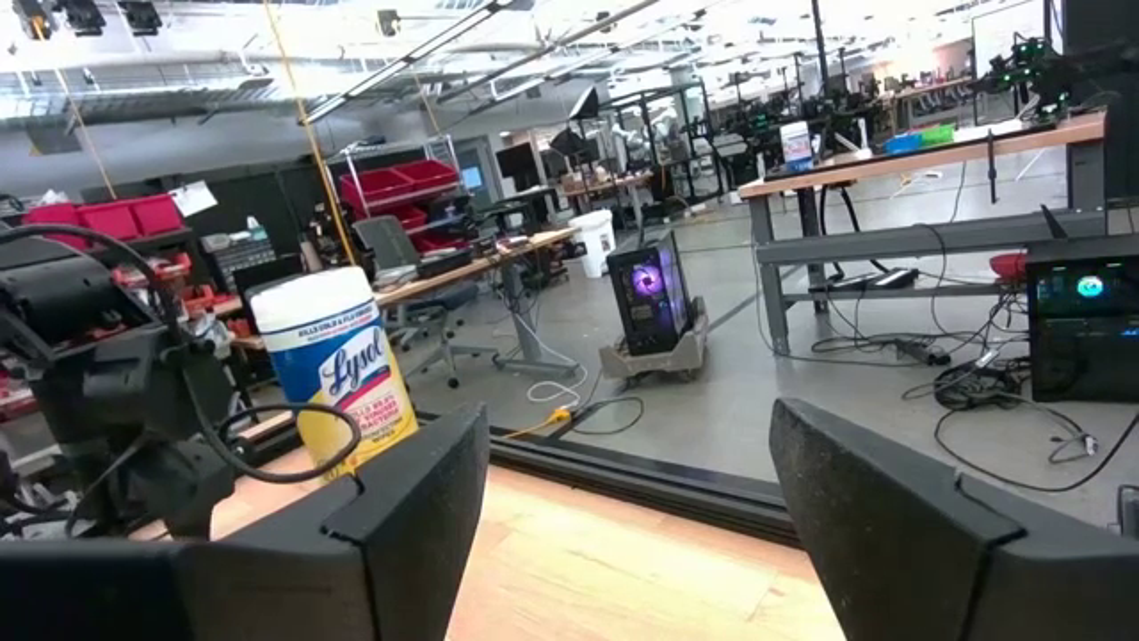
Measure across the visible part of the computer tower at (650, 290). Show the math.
Real span ≈ 48.6 cm
Endpoints: (640, 246), (664, 352)
Apparent span = √((664 - 640)² + (352 - 246)²) = 109 px
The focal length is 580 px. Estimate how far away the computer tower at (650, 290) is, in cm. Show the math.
Depth = focal length · real span / apparent span = 580 · 48.6 / 109 = 258.6 cm
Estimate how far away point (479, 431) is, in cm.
9.6
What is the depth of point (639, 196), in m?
4.877
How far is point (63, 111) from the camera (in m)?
3.945
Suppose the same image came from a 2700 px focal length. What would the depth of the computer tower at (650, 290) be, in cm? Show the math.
Depth = focal length · real span / apparent span = 2700 · 48.6 / 109 = 1203.9 cm
